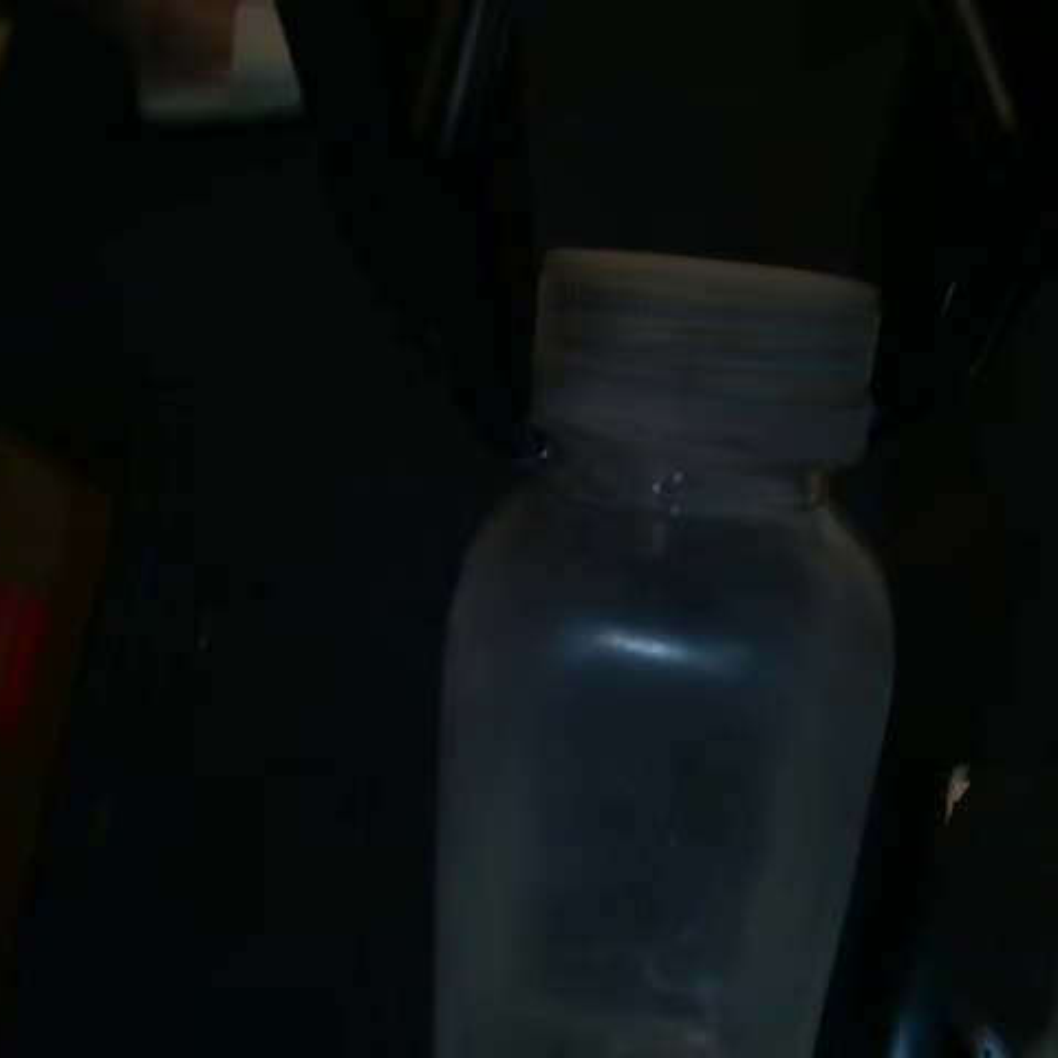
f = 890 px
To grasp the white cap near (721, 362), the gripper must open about 1.7cm.
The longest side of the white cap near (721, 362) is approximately 3.1cm.
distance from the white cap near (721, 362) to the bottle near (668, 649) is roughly 3.0cm
